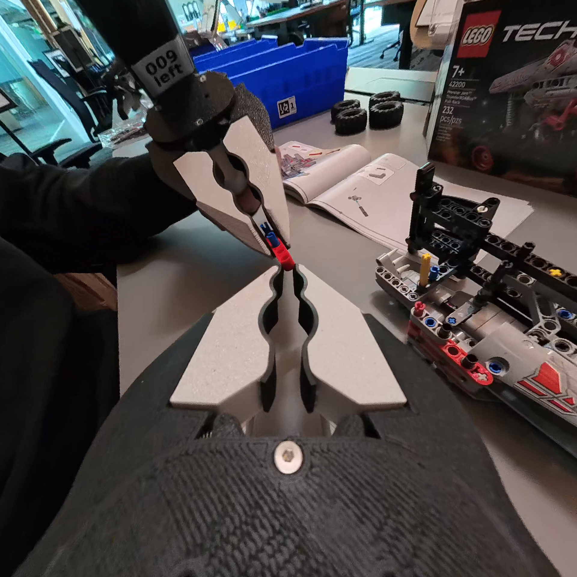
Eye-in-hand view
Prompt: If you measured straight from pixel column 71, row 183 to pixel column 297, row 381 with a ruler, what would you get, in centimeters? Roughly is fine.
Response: 33 centimetres.

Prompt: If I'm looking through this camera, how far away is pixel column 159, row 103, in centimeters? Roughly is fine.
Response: 19 centimetres.

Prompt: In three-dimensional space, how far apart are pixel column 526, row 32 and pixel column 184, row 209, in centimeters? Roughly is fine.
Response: 36 centimetres.

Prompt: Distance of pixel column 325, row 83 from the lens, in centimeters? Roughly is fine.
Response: 50 centimetres.

